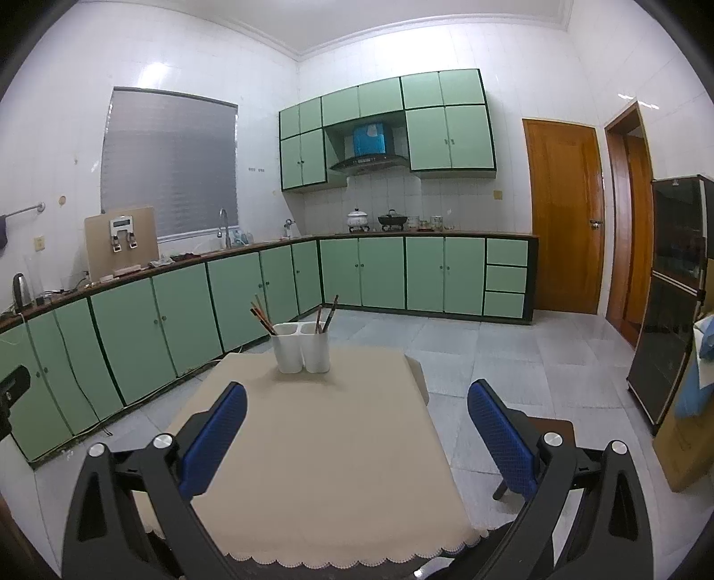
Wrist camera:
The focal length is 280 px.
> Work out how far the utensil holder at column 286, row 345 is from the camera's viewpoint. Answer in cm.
around 68.1 cm
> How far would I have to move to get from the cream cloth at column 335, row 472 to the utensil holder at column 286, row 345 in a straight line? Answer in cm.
around 36.5 cm
